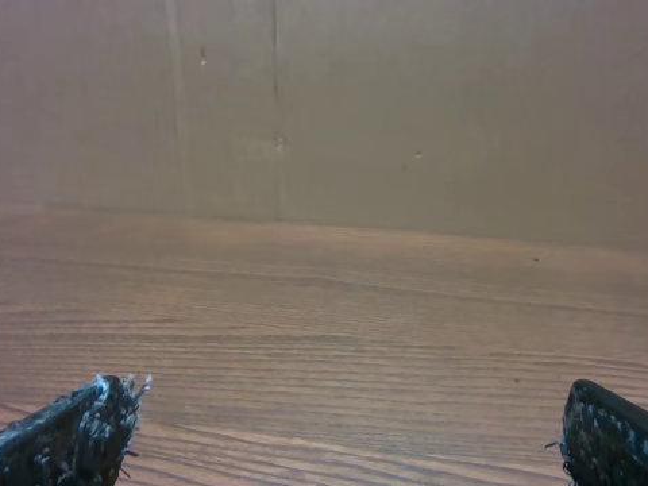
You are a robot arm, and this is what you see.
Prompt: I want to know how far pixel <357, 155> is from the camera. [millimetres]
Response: About 602 mm.

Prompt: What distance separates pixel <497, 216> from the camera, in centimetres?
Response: About 59.9 cm.

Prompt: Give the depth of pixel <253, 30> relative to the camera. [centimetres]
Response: About 56.3 cm.

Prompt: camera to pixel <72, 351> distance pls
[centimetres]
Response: About 39.7 cm.

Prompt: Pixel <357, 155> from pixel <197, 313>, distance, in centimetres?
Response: About 29.9 cm.

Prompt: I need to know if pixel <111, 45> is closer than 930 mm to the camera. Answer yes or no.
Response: Yes.

